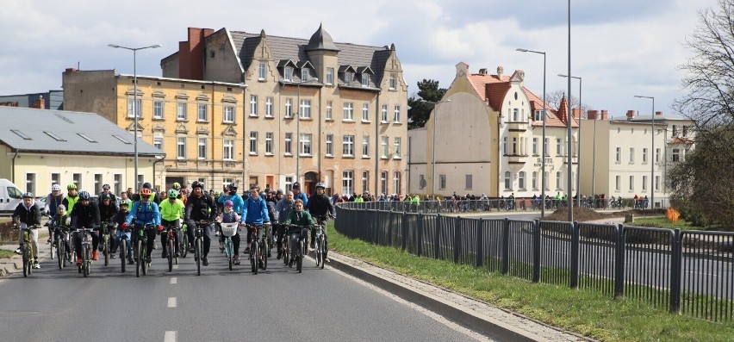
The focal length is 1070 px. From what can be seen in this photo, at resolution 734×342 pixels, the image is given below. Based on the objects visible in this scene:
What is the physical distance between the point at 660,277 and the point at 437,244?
10.5 metres

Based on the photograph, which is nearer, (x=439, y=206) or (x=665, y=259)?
(x=665, y=259)

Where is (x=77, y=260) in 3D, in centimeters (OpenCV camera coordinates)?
(-590, 183, 2186)

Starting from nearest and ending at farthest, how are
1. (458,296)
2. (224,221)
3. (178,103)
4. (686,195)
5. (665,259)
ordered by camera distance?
(665,259)
(458,296)
(224,221)
(686,195)
(178,103)

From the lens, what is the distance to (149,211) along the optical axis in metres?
21.8

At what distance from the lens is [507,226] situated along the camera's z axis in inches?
732

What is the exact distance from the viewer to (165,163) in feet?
248

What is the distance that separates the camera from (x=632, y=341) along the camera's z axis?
410 inches

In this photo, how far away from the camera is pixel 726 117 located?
46094 millimetres

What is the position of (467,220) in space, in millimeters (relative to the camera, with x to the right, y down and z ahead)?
(1948, 970, 20797)

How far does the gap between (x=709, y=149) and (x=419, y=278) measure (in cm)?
3147

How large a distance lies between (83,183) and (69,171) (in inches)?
64.7

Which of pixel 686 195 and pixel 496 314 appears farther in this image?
pixel 686 195

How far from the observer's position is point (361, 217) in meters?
32.5

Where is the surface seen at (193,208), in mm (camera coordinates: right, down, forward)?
(-3676, 803, 22688)

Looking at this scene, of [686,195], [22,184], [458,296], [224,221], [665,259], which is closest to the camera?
[665,259]

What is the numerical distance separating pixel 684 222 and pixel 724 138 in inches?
574

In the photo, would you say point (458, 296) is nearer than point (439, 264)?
Yes

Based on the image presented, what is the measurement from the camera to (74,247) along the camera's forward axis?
22312mm

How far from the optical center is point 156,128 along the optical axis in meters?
75.9

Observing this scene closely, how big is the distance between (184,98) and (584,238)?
64745 millimetres

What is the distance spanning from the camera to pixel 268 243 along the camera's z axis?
81.8 feet

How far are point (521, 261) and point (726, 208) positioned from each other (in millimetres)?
28328
